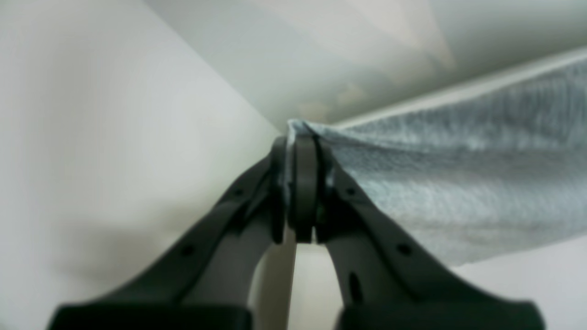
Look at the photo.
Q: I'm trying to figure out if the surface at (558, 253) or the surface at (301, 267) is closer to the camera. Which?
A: surface at (558, 253)
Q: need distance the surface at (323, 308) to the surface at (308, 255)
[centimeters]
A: 12.1
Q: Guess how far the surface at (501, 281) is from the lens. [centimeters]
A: 36.3
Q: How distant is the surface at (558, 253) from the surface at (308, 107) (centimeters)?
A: 57.0
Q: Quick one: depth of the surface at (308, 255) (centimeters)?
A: 59.4
